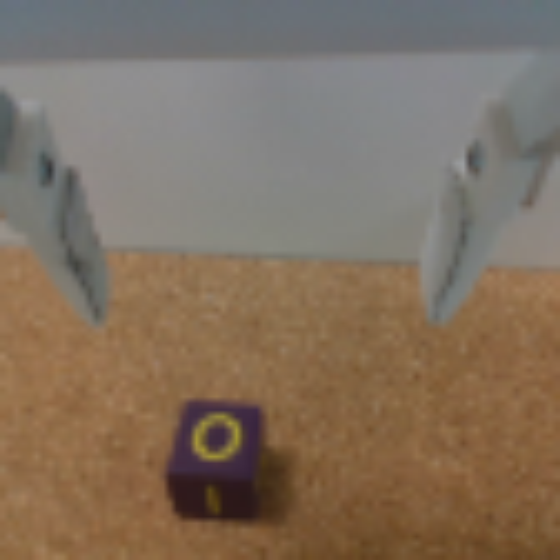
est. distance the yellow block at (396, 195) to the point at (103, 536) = Can't see any yellow block.
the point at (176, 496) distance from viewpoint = 28.1 cm.
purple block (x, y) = (223, 450)
